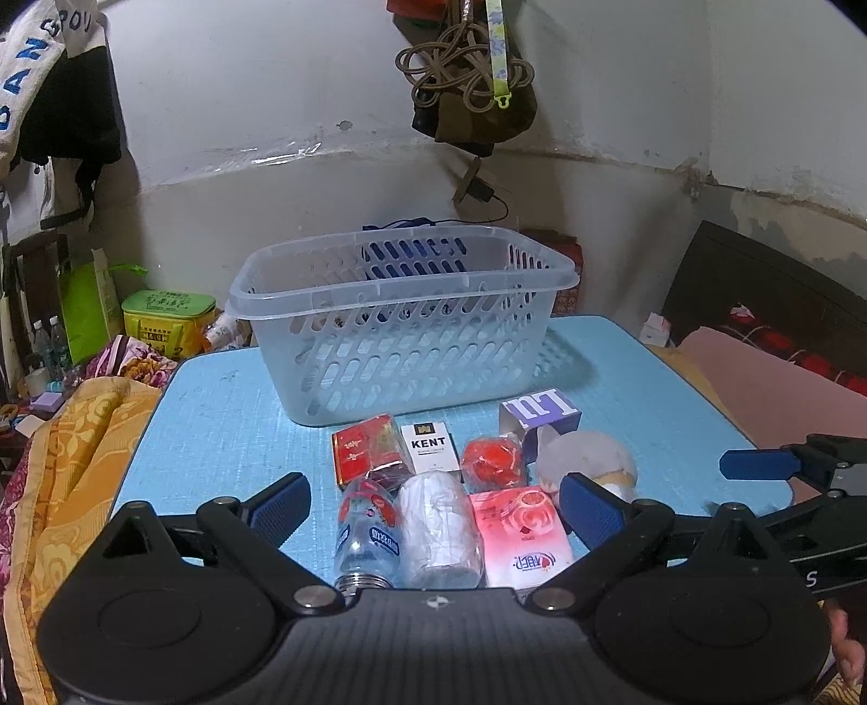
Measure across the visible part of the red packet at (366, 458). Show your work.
Actual span ≈ 4.9 cm
Edges: (335, 467), (402, 448)
Apparent span = √((402 - 335)² + (467 - 448)²) = 70 px
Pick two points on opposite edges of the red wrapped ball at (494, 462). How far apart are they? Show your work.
Actual span ≈ 4.2 cm
Edges: (461, 469), (522, 458)
Apparent span = √((522 - 461)² + (469 - 458)²) = 62 px
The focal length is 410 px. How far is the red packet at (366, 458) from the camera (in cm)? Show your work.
Depth = focal length · actual span / apparent span = 410 · 4.9 / 70 = 28.7 cm
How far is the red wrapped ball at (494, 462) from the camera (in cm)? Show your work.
Depth = focal length · actual span / apparent span = 410 · 4.2 / 62 = 27.8 cm
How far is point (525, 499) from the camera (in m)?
0.240
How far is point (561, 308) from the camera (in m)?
1.191
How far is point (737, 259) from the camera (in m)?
0.935
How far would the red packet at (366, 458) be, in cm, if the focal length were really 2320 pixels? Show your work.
Depth = focal length · actual span / apparent span = 2320 · 4.9 / 70 = 162.4 cm
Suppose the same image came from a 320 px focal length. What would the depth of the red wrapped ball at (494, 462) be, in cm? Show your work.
Depth = focal length · actual span / apparent span = 320 · 4.2 / 62 = 21.7 cm
